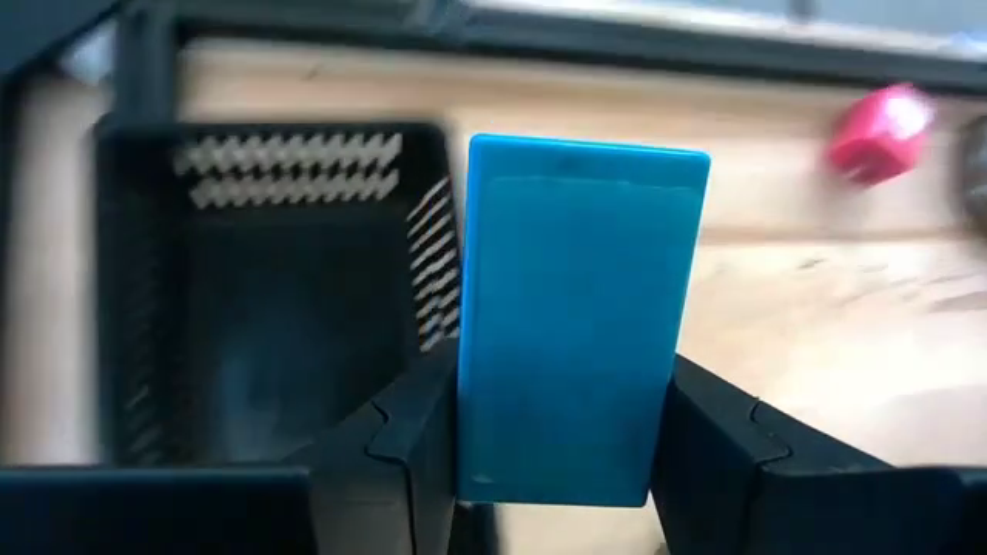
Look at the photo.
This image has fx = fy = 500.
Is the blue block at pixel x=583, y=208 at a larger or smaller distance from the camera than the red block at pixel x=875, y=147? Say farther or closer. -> closer
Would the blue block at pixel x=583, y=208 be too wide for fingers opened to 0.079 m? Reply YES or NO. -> NO
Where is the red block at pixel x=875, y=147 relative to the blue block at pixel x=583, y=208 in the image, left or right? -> right
